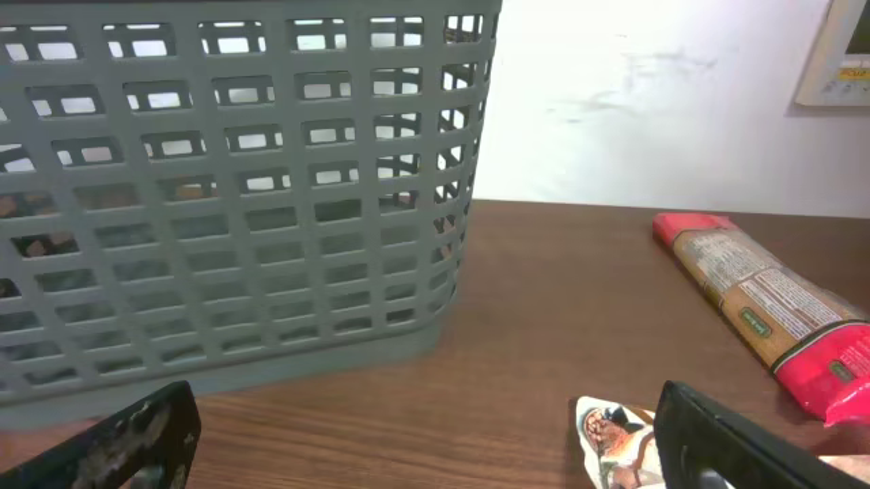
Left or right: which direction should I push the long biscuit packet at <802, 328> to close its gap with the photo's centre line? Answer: left
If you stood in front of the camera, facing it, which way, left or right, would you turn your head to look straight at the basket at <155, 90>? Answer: right
